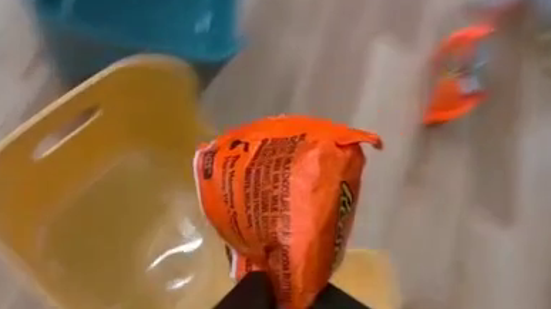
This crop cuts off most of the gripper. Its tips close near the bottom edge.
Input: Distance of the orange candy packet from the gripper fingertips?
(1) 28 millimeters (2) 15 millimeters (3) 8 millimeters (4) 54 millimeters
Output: 1
